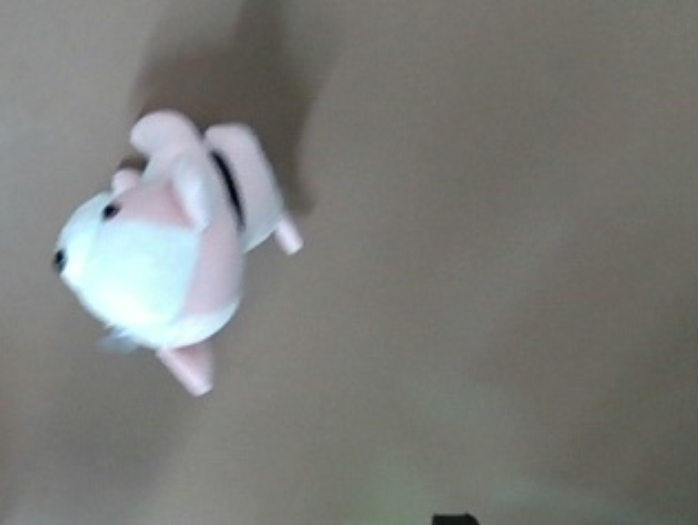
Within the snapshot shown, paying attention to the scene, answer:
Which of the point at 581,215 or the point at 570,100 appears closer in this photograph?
the point at 570,100

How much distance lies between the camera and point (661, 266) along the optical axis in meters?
0.73

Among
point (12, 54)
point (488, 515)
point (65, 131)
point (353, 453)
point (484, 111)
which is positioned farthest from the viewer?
point (488, 515)

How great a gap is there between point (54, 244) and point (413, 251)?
28.0 centimetres

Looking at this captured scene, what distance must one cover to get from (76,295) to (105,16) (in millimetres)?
232

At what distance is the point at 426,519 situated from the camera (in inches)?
34.08

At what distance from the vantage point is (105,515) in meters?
0.81

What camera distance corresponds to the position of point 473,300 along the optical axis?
72.3 cm

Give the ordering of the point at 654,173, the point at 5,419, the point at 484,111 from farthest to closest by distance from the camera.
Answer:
the point at 5,419, the point at 654,173, the point at 484,111

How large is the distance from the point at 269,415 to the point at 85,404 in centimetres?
16.2

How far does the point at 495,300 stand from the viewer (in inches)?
28.60

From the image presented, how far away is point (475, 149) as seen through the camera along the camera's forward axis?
64.6 cm

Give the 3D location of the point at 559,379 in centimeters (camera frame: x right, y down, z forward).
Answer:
(18.0, 10.1, 78.3)

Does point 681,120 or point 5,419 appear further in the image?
point 5,419

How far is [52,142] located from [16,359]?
0.21 metres

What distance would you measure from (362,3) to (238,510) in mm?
499

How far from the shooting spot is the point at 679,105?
0.65 meters

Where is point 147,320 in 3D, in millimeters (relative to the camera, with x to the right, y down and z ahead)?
(-118, 34, 493)

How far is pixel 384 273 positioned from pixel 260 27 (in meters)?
0.23

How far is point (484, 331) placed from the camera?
74.3 cm

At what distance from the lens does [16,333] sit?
0.68 m

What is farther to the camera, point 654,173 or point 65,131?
point 654,173

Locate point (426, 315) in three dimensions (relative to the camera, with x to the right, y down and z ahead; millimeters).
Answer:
(62, 43, 726)
